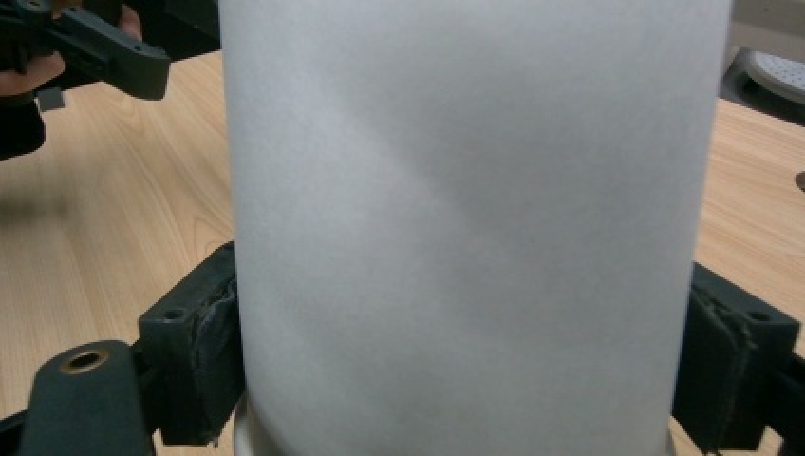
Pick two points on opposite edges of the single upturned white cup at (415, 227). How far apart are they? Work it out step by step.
Actual span: about 6.4 cm
Edge pixels: (236, 227), (695, 227)
Apparent span = 695 - 236 = 459 px
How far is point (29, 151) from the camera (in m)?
0.266
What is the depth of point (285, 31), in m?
0.046
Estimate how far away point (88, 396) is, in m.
0.053
